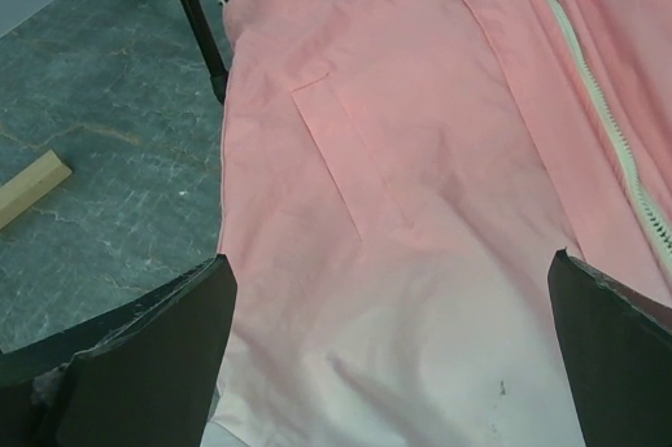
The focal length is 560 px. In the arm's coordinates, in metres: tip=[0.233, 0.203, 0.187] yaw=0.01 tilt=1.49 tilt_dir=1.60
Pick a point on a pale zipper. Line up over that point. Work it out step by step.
Pale zipper: at (664, 241)
Where the gripper would land: (458, 416)
Error right in the picture ≈ 0.116 m
Error up in the picture ≈ 0.082 m
Picture right, in the arm's axes = (cos(yaw), sin(yaw)) = (cos(0.01), sin(0.01)) = (1.000, 0.010)
Picture up, in the arm's axes = (-sin(yaw), cos(yaw)) = (-0.010, 1.000)
Move = error right * picture right + error up * picture up = 0.116 * (1.000, 0.010) + 0.082 * (-0.010, 1.000) = (0.115, 0.083) m
Target = tip + move = (0.233, 0.203) + (0.115, 0.083) = (0.348, 0.286) m
Distance to move = sqrt(0.115^2 + 0.083^2) = 0.142 m
Lined up before moving (within 0.02 m)? 0.142 >= 0.02, so no
